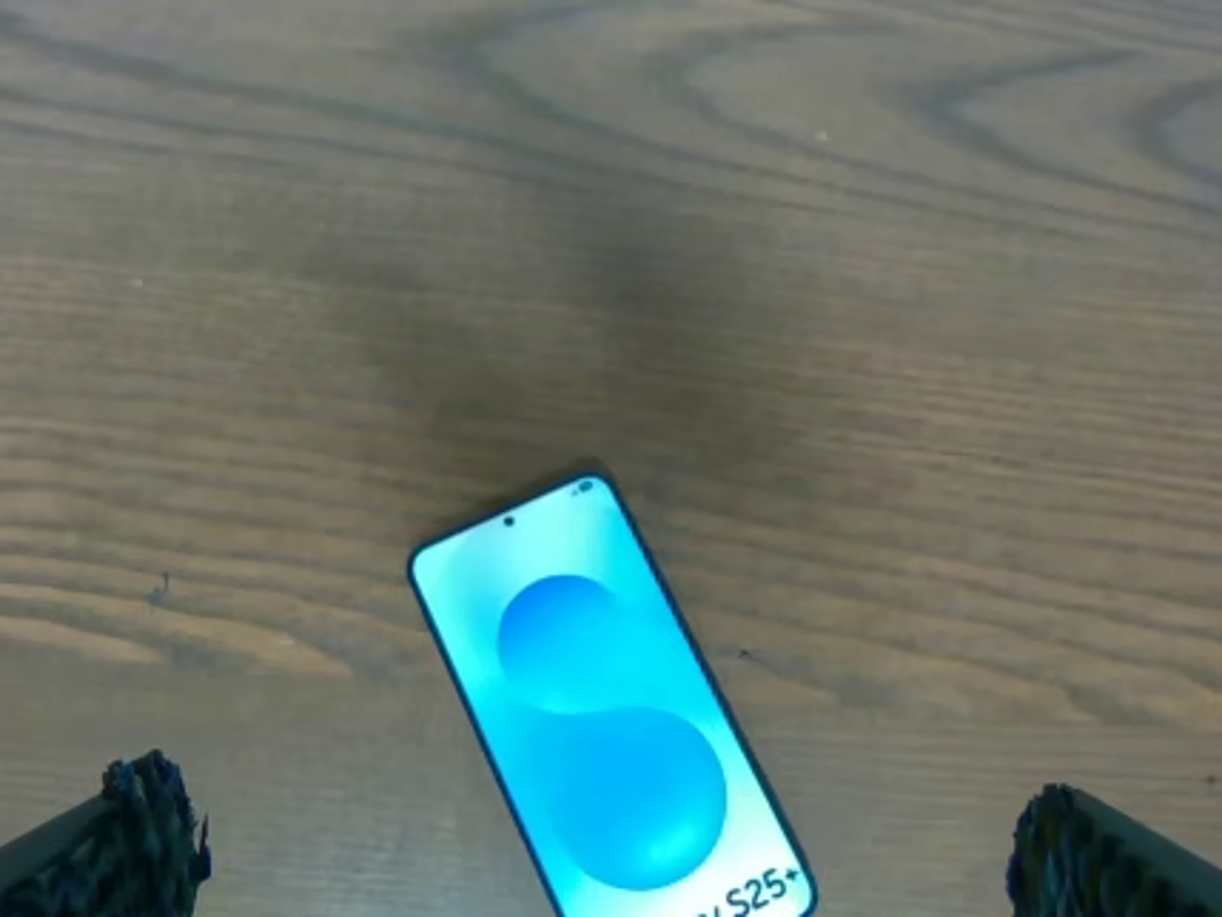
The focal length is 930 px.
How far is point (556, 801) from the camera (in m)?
0.285
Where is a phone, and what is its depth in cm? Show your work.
Position in the image: (676, 878)
Endpoints: (504, 790), (715, 685)
Apparent size = √((715 − 504)² + (790 − 685)²) = 236 px
True size ≈ 7.4 cm
Distance = focal length × true size / apparent size = 930 × 7.4 / 236 = 29.2 cm
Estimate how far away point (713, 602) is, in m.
0.316
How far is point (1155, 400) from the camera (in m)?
0.350
